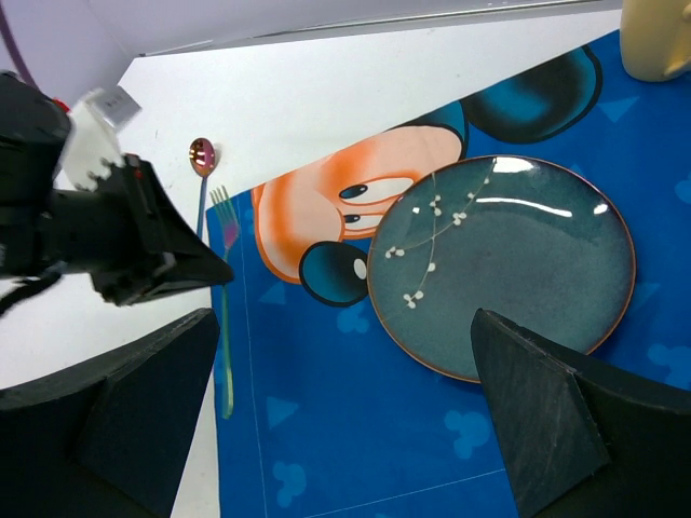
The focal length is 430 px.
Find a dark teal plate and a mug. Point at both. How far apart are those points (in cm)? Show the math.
Dark teal plate: pixel (510, 236), depth ≈ 37.9 cm
Mug: pixel (655, 26), depth ≈ 35.8 cm
Offset across the image ≈ 21.3 cm
Depth offset = 37.9 − 35.8 = 2.1 cm
Straight-line distance = √(offset across the image² + depth offset²) = √(21.3² + 2.1²) = 21.4 cm
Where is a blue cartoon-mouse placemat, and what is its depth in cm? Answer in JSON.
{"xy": [341, 428], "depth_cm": 36.1}
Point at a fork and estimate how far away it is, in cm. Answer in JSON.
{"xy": [219, 194], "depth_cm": 55.7}
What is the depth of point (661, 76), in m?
0.393
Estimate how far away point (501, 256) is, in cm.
37.4
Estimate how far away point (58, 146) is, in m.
0.210
